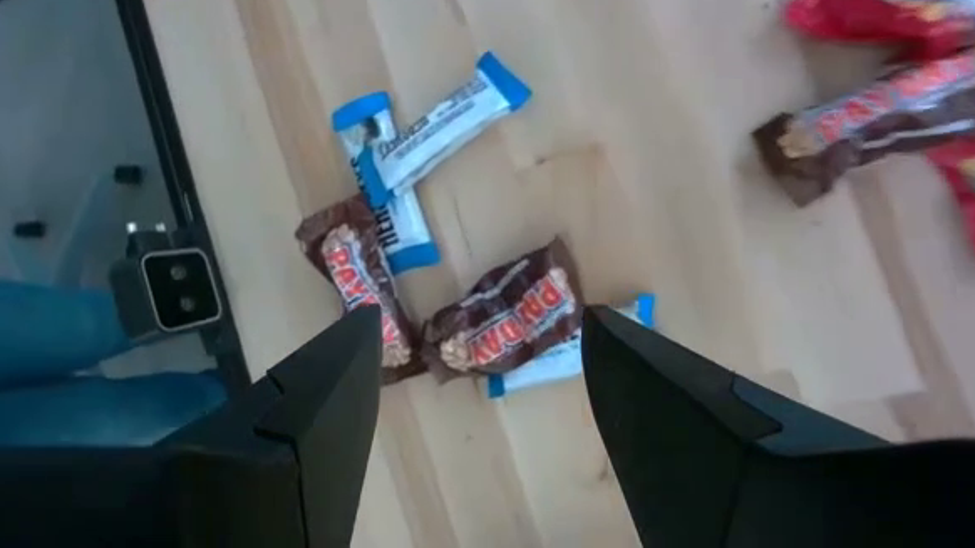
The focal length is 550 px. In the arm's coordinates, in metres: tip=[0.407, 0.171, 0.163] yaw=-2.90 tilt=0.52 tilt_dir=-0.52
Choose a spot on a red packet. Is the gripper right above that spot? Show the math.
Red packet: pixel (959, 156)
Where the gripper would land: (598, 281)
Gap right in the image ≈ 0.137 m
Gap up in the image ≈ 0.053 m
Image right, in the arm's axes = (cos(yaw), sin(yaw)) = (cos(-2.90), sin(-2.90)) = (-0.971, -0.239)
Image up, in the arm's axes = (-sin(yaw), cos(yaw)) = (0.239, -0.971)
Move = gap right · image right + gap up · image up = 0.137 · (-0.971, -0.239) + 0.053 · (0.239, -0.971) = (-0.120, -0.084) m
Target = tip + move = (0.407, 0.171) + (-0.120, -0.084) = (0.287, 0.087) m
Distance to move = √((-0.120)² + (-0.084)²) = 0.146 m
Lined up (within 0.02 m)? 0.146 ≥ 0.02, so no
